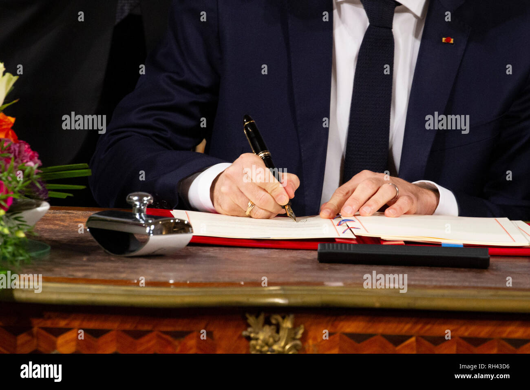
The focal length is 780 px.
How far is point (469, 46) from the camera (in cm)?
130.7
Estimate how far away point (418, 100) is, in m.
1.275
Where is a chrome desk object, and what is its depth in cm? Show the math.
Location: (138, 230)
Edges: (86, 225), (192, 234)
Size in pixels = sqrt((192 - 86)^2 + (234 - 225)^2) = 106 px
Physical size ≈ 11.2 cm
Distance from the camera = focal length * physical size / size in pixels = 780 * 11.2 / 106 = 82.4 cm
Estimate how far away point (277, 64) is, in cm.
129.9
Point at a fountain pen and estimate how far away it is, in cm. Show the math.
Location: (263, 153)
Edges: (245, 115), (296, 221)
Size in pixels = sqrt((296 - 245)^2 + (221 - 115)^2) = 118 px
Physical size ≈ 16.0 cm
Distance from the camera = focal length * physical size / size in pixels = 780 * 16.0 / 118 = 105.8 cm
